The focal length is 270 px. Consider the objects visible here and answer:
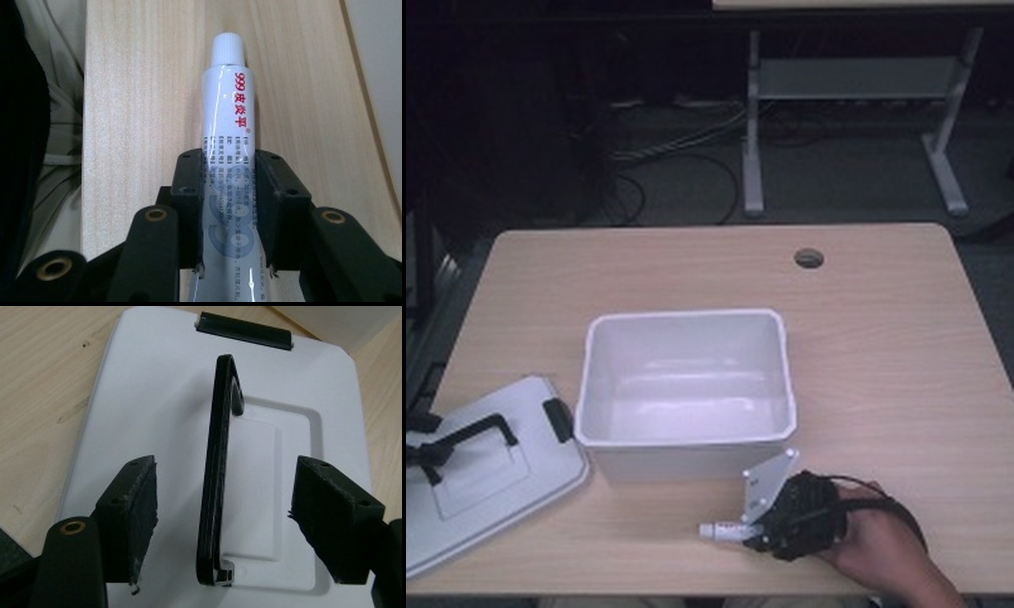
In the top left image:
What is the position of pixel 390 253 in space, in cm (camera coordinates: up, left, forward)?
(-4.5, -8.2, 11.8)

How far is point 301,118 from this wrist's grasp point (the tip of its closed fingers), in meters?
0.047

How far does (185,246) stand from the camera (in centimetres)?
7.4

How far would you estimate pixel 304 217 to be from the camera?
0.228 ft

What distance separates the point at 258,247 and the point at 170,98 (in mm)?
77

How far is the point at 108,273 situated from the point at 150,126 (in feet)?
0.238

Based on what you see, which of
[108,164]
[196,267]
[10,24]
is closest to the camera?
[196,267]

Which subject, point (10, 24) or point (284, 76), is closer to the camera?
point (284, 76)

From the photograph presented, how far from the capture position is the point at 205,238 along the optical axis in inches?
3.12

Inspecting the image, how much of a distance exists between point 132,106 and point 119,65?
22 mm

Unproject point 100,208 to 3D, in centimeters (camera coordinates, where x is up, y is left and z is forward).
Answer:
(-2.4, 4.3, 11.5)

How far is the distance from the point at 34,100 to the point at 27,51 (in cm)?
3.8

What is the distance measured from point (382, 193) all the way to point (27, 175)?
8.07 inches

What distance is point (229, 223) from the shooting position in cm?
7.9

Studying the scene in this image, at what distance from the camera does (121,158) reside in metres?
0.120

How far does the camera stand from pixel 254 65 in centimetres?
13.1

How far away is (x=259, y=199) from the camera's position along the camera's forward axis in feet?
0.272

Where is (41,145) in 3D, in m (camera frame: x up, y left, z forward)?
(0.004, 0.113, 0.192)

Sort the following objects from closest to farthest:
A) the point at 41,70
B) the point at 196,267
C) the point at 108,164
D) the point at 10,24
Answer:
the point at 196,267 → the point at 108,164 → the point at 10,24 → the point at 41,70

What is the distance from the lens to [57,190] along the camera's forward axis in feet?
0.692

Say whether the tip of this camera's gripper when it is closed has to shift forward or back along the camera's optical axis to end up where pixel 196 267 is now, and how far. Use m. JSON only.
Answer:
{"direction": "back", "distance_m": 0.034}

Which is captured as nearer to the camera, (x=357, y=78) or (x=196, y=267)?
(x=196, y=267)

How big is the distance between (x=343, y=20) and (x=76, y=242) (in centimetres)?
21.7

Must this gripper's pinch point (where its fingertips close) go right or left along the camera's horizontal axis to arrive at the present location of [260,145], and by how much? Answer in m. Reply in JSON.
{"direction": "right", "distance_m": 0.018}

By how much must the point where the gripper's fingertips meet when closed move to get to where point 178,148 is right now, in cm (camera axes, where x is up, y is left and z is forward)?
(0.7, 1.8, 1.0)

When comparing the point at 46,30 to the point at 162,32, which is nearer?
the point at 162,32

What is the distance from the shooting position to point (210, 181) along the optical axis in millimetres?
82
